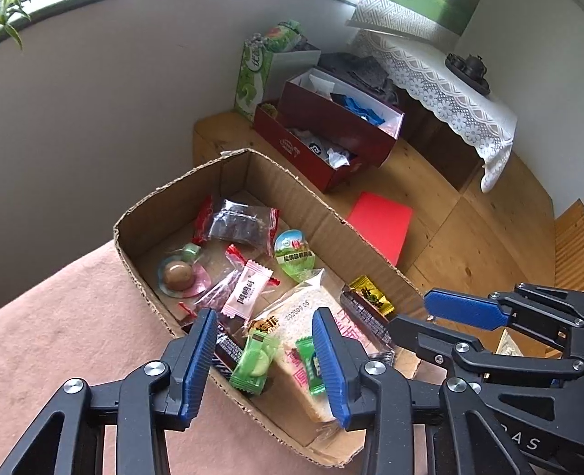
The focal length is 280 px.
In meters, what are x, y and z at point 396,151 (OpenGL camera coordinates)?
(0.375, 0.304, -0.922)

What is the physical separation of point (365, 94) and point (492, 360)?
79.5cm

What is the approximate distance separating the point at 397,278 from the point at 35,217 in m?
0.822

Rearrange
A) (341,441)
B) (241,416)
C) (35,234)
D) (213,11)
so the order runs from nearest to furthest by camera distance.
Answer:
1. (341,441)
2. (241,416)
3. (213,11)
4. (35,234)

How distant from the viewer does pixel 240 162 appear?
27.9cm

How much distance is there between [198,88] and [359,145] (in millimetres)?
453

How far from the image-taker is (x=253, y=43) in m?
0.583

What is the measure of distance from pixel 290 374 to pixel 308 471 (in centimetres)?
10.4

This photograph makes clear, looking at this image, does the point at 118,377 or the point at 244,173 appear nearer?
the point at 118,377

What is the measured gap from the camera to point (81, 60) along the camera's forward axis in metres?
0.353

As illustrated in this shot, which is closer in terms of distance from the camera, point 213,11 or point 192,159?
point 213,11

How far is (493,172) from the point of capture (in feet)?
2.510

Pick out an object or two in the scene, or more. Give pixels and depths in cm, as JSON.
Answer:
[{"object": "dark red open box", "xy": [325, 135], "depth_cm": 69.4}, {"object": "red book", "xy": [379, 224], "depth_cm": 64.9}, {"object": "cardboard box", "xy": [142, 213], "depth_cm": 21.5}, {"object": "pink cushion", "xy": [41, 327], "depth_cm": 17.8}, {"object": "green carton", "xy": [256, 70], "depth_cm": 66.1}, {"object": "green candy packet", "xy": [253, 361], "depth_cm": 18.6}]

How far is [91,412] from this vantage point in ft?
0.174

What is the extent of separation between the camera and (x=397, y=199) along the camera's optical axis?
780 mm

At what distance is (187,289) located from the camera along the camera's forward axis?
0.772 ft

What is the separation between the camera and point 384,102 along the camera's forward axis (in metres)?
0.720

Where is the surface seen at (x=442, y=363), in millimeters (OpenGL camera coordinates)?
(72, -57, -108)
